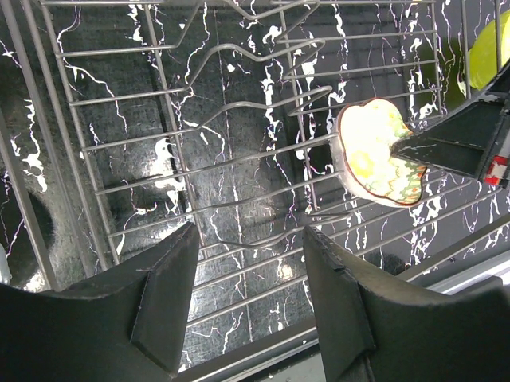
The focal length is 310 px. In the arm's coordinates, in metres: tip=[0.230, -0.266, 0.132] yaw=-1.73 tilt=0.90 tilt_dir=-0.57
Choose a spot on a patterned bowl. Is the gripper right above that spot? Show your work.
Patterned bowl: pixel (378, 151)
Where the gripper would land: (192, 209)
Gap right in the image ≈ 0.151 m
Gap up in the image ≈ 0.050 m
Image right, in the arm's axes = (cos(yaw), sin(yaw)) = (cos(-1.73), sin(-1.73)) = (-0.159, -0.987)
Image up, in the arm's axes = (-sin(yaw), cos(yaw)) = (0.987, -0.159)
Move = gap right · image right + gap up · image up = 0.151 · (-0.159, -0.987) + 0.050 · (0.987, -0.159) = (0.025, -0.157) m
New position = tip + move = (0.230, -0.266) + (0.025, -0.157) = (0.255, -0.423) m
Distance to move = √(0.025² + (-0.157)²) = 0.159 m
Lined up (within 0.02 m)? 0.159 ≥ 0.02, so no
